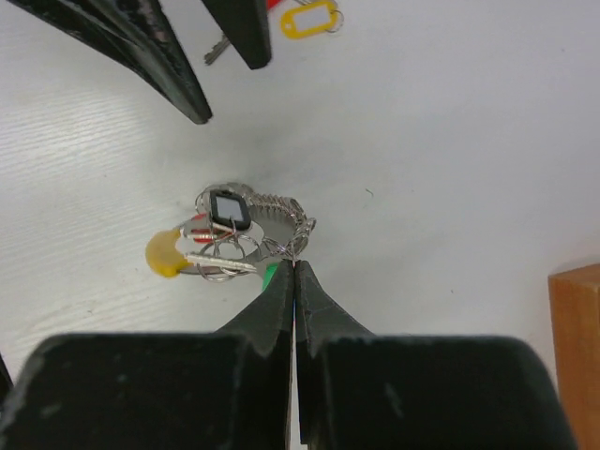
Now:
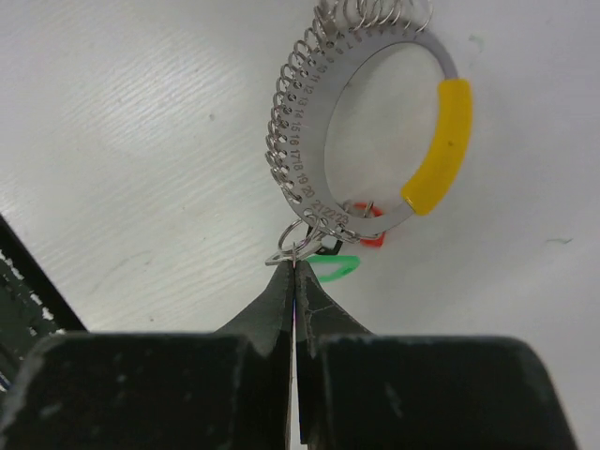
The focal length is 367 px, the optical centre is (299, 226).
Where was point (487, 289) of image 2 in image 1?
hidden
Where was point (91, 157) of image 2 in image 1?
[65, 213]
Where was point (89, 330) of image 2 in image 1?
[8, 368]
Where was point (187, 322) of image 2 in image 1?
hidden
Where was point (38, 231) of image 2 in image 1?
out of view
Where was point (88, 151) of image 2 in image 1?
[64, 208]
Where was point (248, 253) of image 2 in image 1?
[183, 314]
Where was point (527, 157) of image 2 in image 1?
[395, 273]
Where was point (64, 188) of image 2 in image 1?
[29, 234]
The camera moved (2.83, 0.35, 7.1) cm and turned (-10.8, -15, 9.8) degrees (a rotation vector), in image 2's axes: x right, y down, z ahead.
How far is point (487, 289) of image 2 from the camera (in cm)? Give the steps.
In image 1: hidden, so can't triangulate
Depth by eye ~ 24.3 cm
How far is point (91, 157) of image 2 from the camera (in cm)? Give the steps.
In image 1: (65, 213)
Lens distortion: small
Without the rotation = (65, 213) rotated by (10.8, 15, -9.8) degrees = (176, 177)
Parallax in x = 176 - 91 = 85 px
Pixels from centre = 176 - 299 = -123 px
Depth = (focal length * move right - pixels from centre * move ahead) / parallax = (367 * 2.83 - (-123) * 7.1) / 85 = (1038.61 - (-873.3)) / 85 = 1911.91 / 85 = 22.5 cm
